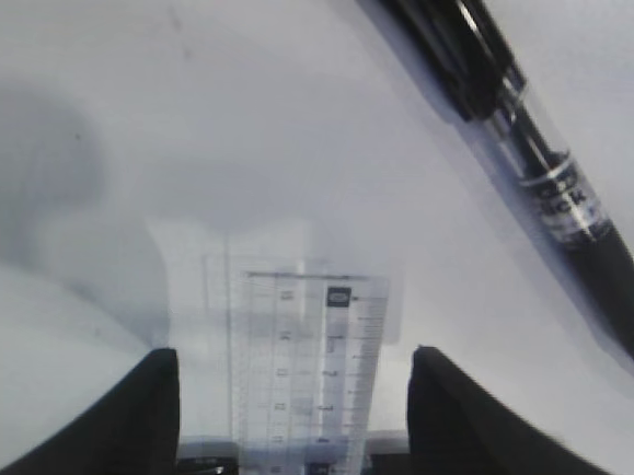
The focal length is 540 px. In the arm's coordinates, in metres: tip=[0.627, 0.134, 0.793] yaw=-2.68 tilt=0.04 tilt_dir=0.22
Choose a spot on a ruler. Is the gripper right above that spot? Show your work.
Ruler: pixel (307, 328)
Spot straight below the gripper: (296, 346)
Error right in the image ≈ 0.003 m
Error up in the image ≈ 0.005 m
Image right, in the arm's axes = (cos(yaw), sin(yaw)) = (cos(-2.68), sin(-2.68)) = (-0.895, -0.445)
Image up, in the arm's axes = (-sin(yaw), cos(yaw)) = (0.445, -0.895)
Move = error right · image right + error up · image up = 0.003 · (-0.895, -0.445) + 0.005 · (0.445, -0.895) = (0.000, -0.006) m
Goal = tip + move = (0.627, 0.134) + (0.000, -0.006) = (0.627, 0.128) m
Length of the move = √(0.000² + (-0.006)²) = 0.006 m
Lined up (within 0.02 m)? 0.006 < 0.02, so yes
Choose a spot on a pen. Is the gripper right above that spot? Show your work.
Pen: pixel (464, 48)
Spot straight below the gripper: (296, 346)
Error right in the image ≈ 0.031 m
Error up in the image ≈ 0.071 m
Image right, in the arm's axes = (cos(yaw), sin(yaw)) = (cos(-2.68), sin(-2.68)) = (-0.895, -0.445)
Image up, in the arm's axes = (-sin(yaw), cos(yaw)) = (0.445, -0.895)
Move = error right · image right + error up · image up = 0.031 · (-0.895, -0.445) + 0.071 · (0.445, -0.895) = (0.004, -0.077) m
Goal = tip + move = (0.627, 0.134) + (0.004, -0.077) = (0.631, 0.057) m
Length of the move = √(0.004² + (-0.077)²) = 0.077 m
Lined up (within 0.02 m)? 0.077 ≥ 0.02, so no
